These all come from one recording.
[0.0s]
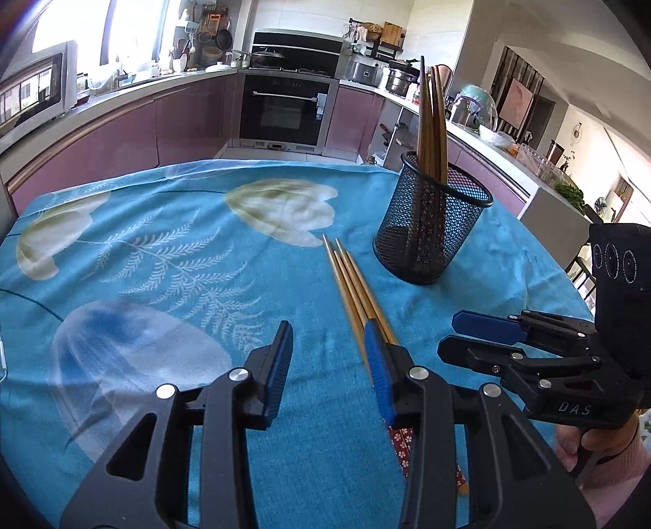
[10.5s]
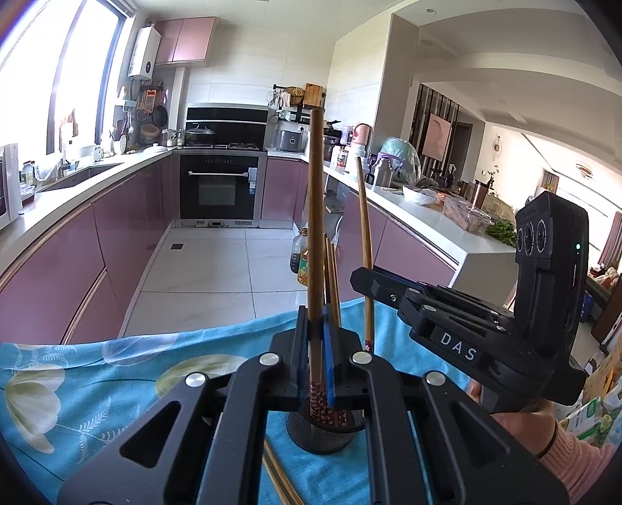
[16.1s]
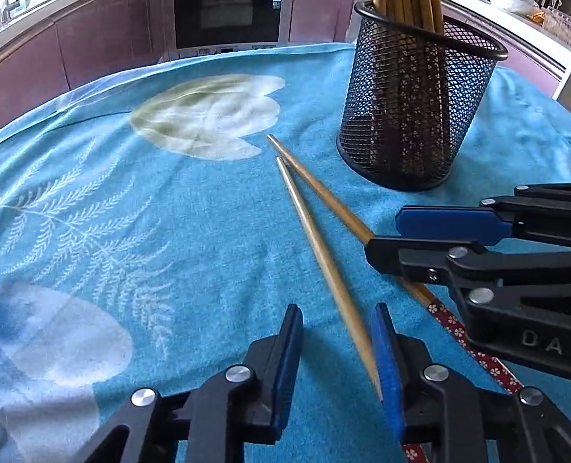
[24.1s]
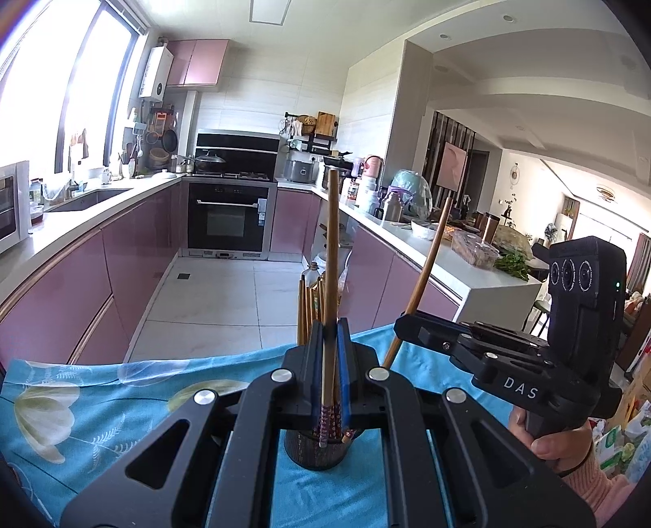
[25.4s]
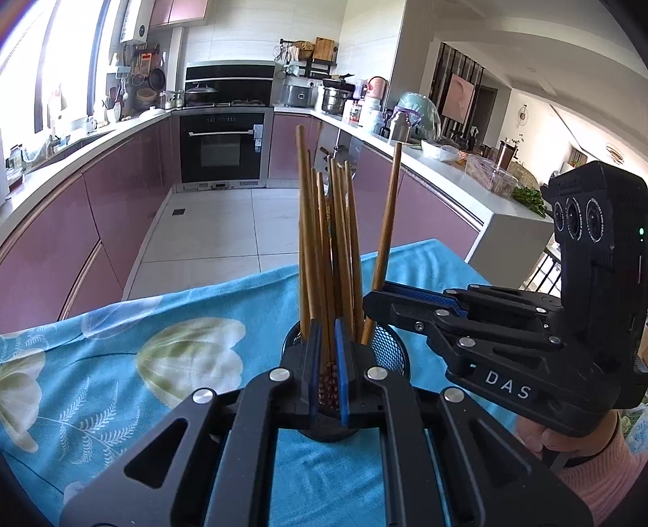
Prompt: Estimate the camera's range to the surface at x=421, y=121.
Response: Approximately 50.4 inches.

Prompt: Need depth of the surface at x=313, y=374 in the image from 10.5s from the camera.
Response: It's about 4.4 inches away.

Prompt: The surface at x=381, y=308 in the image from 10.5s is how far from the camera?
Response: Around 17.5 inches.

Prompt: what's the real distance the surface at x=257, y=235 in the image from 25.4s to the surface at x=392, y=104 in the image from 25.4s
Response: Close to 51.5 inches.

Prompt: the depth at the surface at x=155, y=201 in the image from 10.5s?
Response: 60.5 inches.

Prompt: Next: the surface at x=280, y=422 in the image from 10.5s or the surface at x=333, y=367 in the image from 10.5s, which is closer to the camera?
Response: The surface at x=333, y=367 in the image from 10.5s, I think.

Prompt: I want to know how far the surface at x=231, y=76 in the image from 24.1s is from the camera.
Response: Approximately 79.1 inches.

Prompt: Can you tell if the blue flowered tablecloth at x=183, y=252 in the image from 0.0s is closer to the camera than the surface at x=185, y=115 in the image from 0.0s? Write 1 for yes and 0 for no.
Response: 1

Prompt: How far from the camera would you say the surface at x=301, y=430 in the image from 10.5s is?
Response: I'd estimate 7.2 inches.

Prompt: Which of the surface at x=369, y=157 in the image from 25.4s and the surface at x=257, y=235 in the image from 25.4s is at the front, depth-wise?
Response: I'd say the surface at x=369, y=157 in the image from 25.4s.

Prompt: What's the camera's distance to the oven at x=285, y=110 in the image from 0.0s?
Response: 76.0 inches or so.

